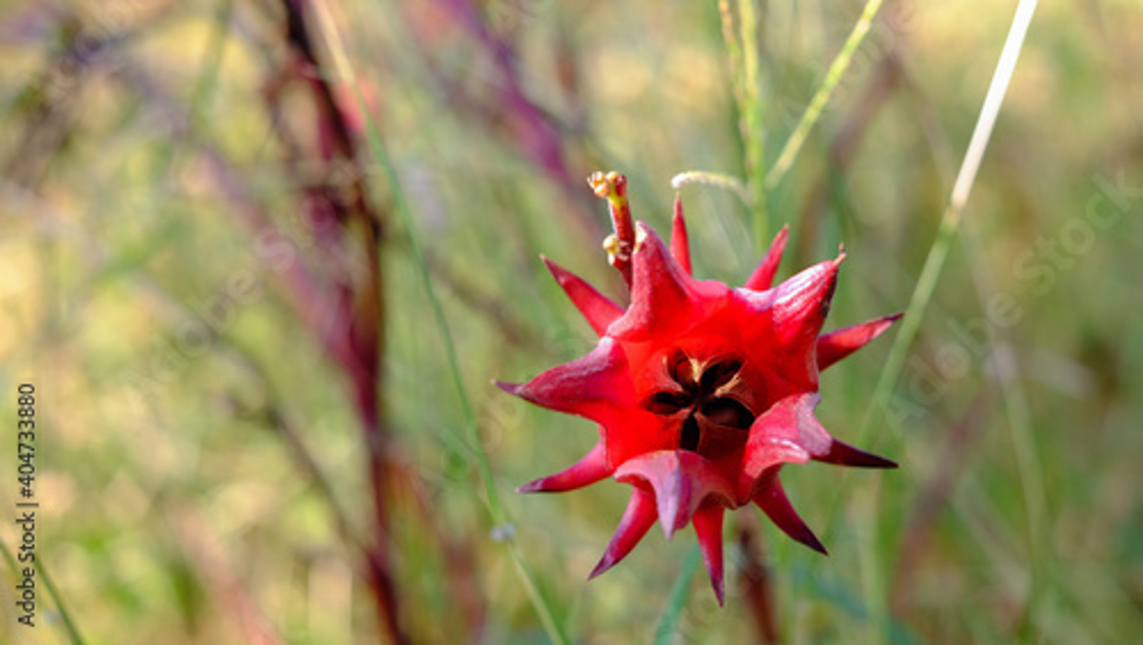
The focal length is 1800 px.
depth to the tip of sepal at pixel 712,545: 0.219 m
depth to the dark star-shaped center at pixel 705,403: 0.239 m
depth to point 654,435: 0.236 m
